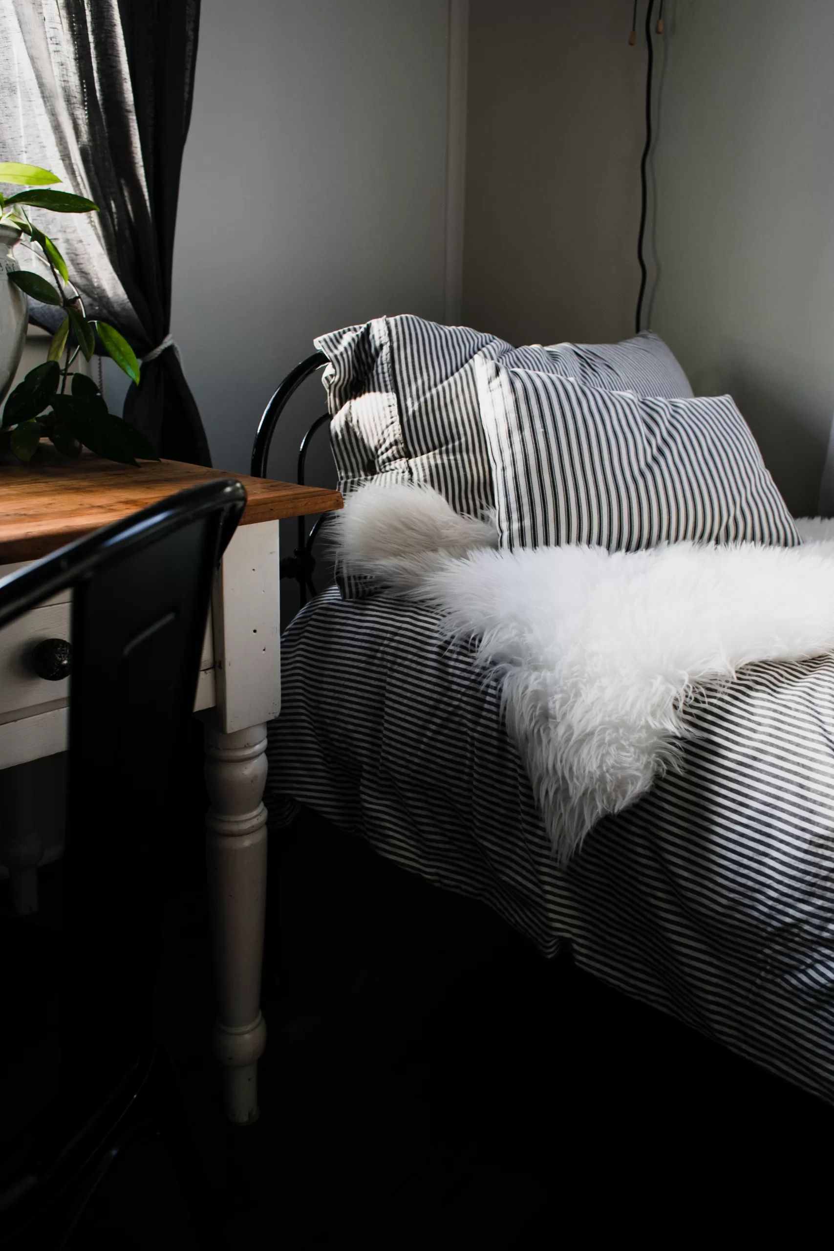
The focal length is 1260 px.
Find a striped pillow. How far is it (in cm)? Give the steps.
Position in the image: (439, 400)
Edge pixels: (330, 430), (668, 352)
Size in pixels = √((668 - 330)² + (430 - 352)²) = 347 px
True size ≈ 57.8 cm
Distance from the camera = focal length · true size / size in pixels = 1260 · 57.8 / 347 = 209.9 cm
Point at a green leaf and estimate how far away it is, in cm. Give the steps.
Position in the image: (96, 430)
Edge pixels: (55, 397), (135, 461)
Size in pixels = √((135 - 55)² + (461 - 397)²) = 102 px
True size ≈ 13.9 cm
Distance from the camera = focal length · true size / size in pixels = 1260 · 13.9 / 102 = 171.7 cm
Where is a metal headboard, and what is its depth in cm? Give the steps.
Position in the image: (260, 459)
Edge pixels: (288, 374), (303, 604)
Size in pixels = √((303 - 288)² + (604 - 374)²) = 230 px
True size ≈ 41.8 cm
Distance from the camera = focal length · true size / size in pixels = 1260 · 41.8 / 230 = 229.0 cm
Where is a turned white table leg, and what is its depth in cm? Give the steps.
Position in the image: (239, 905)
Edge pixels: (235, 732), (239, 1122)
Size in pixels = √((239 - 235)² + (1122 - 732)²) = 390 px
True size ≈ 52.8 cm
Distance from the camera = focal length · true size / size in pixels = 1260 · 52.8 / 390 = 170.6 cm
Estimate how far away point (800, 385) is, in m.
2.53
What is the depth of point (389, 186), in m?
2.78
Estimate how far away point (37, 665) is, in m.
1.41
